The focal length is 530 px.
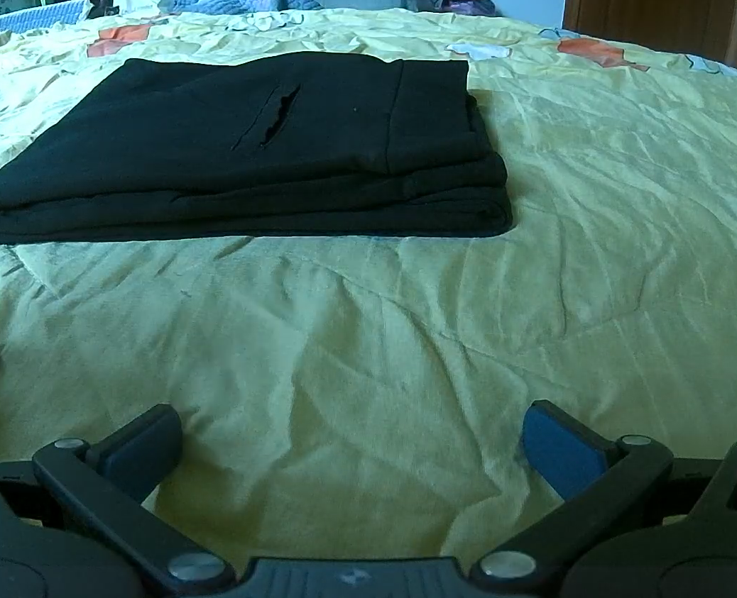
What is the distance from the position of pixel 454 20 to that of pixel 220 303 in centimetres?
54.9

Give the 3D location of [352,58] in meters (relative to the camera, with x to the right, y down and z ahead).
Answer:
(-0.010, -0.153, 0.312)

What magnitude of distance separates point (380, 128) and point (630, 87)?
0.953ft

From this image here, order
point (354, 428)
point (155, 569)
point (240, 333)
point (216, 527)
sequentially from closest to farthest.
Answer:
point (155, 569)
point (216, 527)
point (354, 428)
point (240, 333)

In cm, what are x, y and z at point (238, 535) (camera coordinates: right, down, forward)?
(-3.2, 5.8, 11.8)

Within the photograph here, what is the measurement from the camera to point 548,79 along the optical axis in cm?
39.3

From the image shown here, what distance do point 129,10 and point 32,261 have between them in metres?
0.84

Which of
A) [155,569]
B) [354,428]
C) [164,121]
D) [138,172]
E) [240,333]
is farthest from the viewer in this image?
[164,121]

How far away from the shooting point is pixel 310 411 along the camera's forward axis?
0.488 ft

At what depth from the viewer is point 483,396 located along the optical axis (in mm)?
153

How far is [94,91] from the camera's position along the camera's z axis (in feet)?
1.08

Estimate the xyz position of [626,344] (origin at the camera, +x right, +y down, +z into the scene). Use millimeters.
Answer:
(89, 16, 167)

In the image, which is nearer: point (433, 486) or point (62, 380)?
point (433, 486)

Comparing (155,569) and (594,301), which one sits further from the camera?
(594,301)

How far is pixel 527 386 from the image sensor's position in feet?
0.51

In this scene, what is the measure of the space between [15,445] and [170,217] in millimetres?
113

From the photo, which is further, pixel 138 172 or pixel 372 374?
pixel 138 172

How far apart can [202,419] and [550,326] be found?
4.64 inches

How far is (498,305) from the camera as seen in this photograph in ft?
0.60

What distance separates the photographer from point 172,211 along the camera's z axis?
0.21m

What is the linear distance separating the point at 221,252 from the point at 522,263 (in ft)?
0.40

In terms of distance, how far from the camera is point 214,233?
21.7 centimetres

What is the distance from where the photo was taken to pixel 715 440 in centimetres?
13.4
